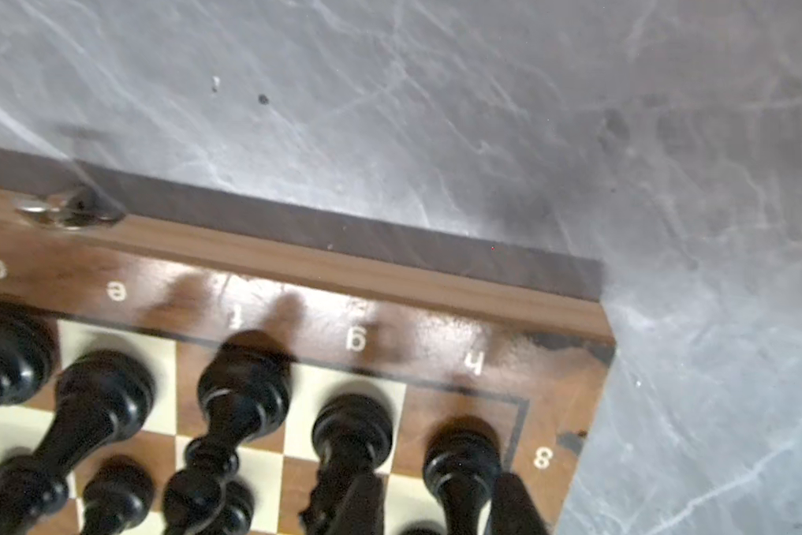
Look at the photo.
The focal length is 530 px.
- forward distance from the jaw tips along the approach axis to the black rook at x=462, y=460: 0.017 m
- hand lateral shift for the black rook at x=462, y=460: 0.007 m to the right
